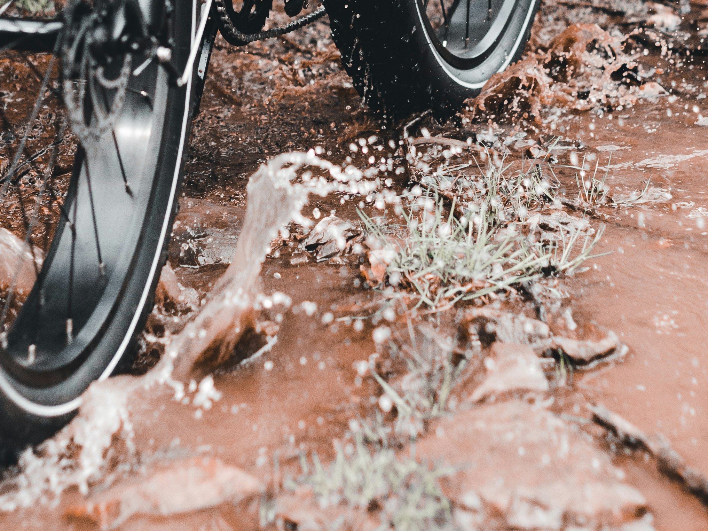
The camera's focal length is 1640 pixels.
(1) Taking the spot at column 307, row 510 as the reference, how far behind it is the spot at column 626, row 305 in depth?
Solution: 0.26 metres
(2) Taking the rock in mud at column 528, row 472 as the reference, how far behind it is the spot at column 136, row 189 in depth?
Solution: 0.25 metres
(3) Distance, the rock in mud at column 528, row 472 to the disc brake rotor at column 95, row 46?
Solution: 0.49 metres
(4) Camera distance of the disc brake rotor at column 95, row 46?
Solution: 1.34 metres
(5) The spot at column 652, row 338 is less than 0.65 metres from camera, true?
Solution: Nope
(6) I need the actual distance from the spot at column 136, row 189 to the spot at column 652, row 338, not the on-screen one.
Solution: 0.50 metres
